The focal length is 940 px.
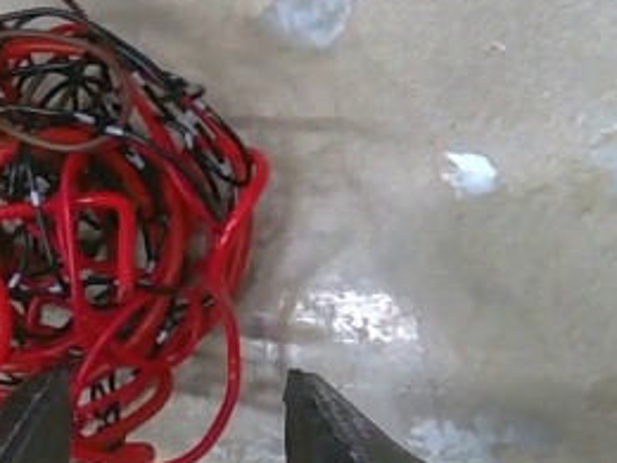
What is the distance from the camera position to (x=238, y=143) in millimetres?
189

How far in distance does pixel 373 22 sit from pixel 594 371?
0.261 ft

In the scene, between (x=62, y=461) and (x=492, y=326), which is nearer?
(x=62, y=461)

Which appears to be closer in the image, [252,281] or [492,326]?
[492,326]

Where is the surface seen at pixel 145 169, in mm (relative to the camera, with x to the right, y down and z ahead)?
(-33, -12, 185)

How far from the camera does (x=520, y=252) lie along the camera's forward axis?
0.18 m

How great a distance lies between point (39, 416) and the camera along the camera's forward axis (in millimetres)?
118

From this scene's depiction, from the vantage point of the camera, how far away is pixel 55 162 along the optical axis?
0.18 metres

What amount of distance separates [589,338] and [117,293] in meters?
0.09

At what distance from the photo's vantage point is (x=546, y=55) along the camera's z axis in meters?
0.18

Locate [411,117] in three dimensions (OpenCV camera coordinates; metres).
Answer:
(0.020, -0.022, 0.190)

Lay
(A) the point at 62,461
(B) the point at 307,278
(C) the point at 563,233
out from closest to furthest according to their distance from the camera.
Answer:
(A) the point at 62,461 < (C) the point at 563,233 < (B) the point at 307,278

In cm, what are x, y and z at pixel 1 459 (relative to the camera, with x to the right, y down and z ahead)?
(-3.4, 2.5, 9.9)

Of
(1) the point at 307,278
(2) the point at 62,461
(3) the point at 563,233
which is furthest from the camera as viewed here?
(1) the point at 307,278

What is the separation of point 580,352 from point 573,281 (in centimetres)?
1.4

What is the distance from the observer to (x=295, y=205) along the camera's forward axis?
0.667ft

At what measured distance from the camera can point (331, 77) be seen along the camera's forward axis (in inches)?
7.74

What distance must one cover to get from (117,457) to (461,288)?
7.6cm

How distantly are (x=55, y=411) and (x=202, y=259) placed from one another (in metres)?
0.07

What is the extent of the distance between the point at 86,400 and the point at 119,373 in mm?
16

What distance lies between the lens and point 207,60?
0.21 metres

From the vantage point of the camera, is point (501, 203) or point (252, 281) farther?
point (252, 281)

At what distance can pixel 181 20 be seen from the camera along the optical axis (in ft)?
0.69
